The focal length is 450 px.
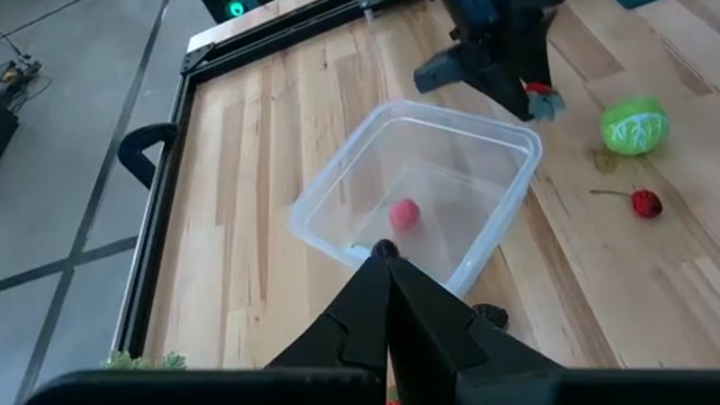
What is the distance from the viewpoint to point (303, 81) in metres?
0.633

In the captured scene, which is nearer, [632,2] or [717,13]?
[717,13]

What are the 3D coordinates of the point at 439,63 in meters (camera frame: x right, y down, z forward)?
(0.066, -0.115, 0.372)

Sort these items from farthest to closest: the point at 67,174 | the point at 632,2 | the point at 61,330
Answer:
the point at 67,174, the point at 61,330, the point at 632,2

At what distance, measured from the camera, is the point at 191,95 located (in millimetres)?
709

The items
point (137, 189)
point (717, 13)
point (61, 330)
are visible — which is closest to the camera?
point (717, 13)

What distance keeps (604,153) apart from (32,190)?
297.5cm

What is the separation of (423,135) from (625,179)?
19.5 centimetres

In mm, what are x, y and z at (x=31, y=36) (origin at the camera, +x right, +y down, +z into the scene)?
(-3164, -1593, 4216)

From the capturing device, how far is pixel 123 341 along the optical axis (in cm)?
43.2

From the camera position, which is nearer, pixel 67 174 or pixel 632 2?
pixel 632 2

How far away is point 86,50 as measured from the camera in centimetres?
353.3

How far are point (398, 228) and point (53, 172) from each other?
9.219 feet

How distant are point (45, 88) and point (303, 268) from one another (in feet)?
12.735

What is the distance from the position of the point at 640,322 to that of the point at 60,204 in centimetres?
269.4

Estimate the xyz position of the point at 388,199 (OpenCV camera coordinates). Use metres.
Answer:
(0.028, -0.004, 0.448)

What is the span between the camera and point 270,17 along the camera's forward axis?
0.768 meters

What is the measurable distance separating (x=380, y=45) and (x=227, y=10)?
6.007ft

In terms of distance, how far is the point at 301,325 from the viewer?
392 mm

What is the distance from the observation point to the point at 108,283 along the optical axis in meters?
1.838

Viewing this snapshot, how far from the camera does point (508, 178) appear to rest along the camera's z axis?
1.357 feet

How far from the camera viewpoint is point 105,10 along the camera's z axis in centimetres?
395.6

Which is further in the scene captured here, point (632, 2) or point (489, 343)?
point (632, 2)
